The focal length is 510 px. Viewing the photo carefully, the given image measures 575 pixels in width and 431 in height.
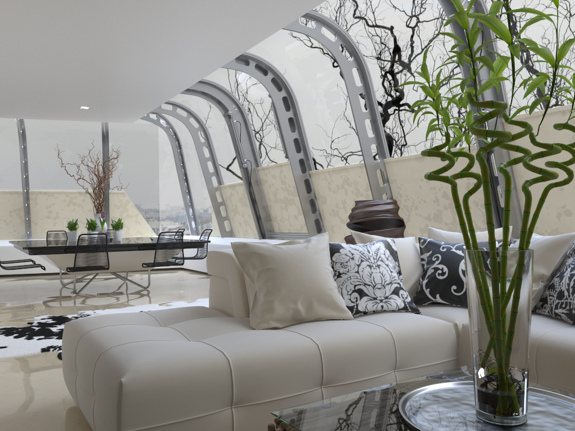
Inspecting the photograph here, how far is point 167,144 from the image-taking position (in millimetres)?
11077

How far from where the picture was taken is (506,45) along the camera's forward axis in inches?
174

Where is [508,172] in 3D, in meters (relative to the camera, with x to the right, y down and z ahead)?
(0.72, -0.14, 1.68)

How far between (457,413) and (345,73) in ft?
15.4

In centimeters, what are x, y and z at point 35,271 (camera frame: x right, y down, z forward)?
(-505, 111, 1029)

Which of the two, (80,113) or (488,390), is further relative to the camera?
(80,113)

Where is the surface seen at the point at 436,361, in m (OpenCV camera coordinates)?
(0.79, 0.78, 2.75)

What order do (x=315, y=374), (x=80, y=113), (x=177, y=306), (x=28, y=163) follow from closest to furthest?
(x=315, y=374) → (x=177, y=306) → (x=80, y=113) → (x=28, y=163)

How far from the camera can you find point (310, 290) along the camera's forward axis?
2.79 m

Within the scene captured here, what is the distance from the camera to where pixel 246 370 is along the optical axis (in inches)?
85.7

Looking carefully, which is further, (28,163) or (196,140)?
(28,163)

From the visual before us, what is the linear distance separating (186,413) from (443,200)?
4.07m

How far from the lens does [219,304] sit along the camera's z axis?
337cm

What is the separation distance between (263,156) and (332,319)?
571 centimetres

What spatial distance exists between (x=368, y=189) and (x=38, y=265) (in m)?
4.58

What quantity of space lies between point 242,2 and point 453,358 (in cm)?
329

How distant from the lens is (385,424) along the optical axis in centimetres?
154

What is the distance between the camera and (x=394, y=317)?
113 inches

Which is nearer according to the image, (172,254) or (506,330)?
(506,330)

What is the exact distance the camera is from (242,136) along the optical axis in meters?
8.42

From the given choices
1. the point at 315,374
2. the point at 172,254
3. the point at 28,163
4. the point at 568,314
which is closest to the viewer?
the point at 315,374

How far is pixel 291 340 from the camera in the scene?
241 centimetres

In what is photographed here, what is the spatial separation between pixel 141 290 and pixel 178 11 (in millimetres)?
4647
